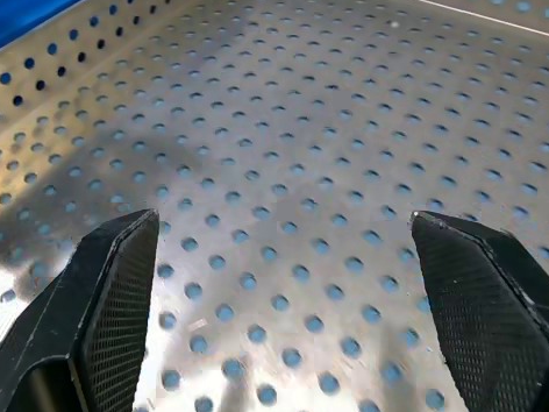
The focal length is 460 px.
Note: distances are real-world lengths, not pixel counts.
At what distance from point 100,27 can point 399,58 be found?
17.8 cm

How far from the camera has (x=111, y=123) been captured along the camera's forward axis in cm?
24.3

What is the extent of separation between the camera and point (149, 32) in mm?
294

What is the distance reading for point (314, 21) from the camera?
295 mm

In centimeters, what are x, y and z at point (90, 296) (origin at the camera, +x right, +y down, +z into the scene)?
(-2.7, 1.3, 6.5)

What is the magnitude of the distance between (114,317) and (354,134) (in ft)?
0.60

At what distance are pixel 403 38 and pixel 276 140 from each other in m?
0.11

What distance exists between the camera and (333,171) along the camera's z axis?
0.22 metres

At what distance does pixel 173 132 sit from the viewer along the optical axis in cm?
23.9

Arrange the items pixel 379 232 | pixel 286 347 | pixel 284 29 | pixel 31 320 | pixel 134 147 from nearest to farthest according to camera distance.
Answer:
pixel 31 320 → pixel 286 347 → pixel 379 232 → pixel 134 147 → pixel 284 29

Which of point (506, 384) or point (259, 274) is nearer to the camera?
point (506, 384)

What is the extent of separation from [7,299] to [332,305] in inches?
5.20

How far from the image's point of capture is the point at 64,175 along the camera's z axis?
222 mm

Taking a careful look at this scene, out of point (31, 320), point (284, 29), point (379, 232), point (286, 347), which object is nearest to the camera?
point (31, 320)

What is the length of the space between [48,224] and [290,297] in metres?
0.12

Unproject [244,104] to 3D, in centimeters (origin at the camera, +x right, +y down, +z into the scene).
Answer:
(-1.7, -5.6, 25.1)

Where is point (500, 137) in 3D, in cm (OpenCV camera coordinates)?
(11.0, -3.3, 23.1)

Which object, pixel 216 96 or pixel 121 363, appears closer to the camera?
pixel 121 363

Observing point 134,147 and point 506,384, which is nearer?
point 506,384

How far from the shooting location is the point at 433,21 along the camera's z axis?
0.29 metres

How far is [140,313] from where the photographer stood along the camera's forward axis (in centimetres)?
8.5

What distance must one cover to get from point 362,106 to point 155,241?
0.17 metres

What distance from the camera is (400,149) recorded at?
0.747 feet
